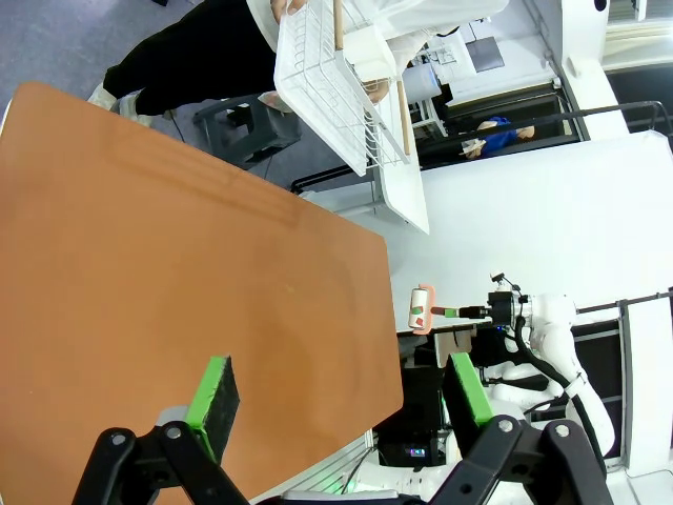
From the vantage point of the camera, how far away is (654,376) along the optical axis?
271.0 centimetres

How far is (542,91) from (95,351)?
4.14 m

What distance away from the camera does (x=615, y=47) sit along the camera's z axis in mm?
2739

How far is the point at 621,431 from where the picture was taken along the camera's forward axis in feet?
9.91

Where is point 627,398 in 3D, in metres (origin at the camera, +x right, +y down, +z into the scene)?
(3.039, 1.462, 2.955)

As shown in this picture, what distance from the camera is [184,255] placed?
0.54m

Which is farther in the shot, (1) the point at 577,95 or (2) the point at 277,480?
(1) the point at 577,95

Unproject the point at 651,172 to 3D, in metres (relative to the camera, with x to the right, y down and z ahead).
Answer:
(1.811, -0.495, 1.611)

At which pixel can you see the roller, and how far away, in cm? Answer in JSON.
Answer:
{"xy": [420, 308], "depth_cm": 100.4}

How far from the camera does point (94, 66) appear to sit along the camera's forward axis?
1.16m

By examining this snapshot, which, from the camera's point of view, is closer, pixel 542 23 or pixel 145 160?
pixel 145 160

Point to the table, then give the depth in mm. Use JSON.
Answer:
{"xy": [158, 264], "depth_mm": 492}

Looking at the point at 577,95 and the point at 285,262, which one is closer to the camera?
the point at 285,262

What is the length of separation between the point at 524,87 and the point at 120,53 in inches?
141.17

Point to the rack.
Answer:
(337, 84)

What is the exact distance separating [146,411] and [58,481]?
0.520 ft

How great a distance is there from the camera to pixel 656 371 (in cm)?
270.0

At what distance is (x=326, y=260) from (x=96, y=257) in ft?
1.92

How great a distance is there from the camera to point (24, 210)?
32.2cm

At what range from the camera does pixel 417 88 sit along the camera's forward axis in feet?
8.32
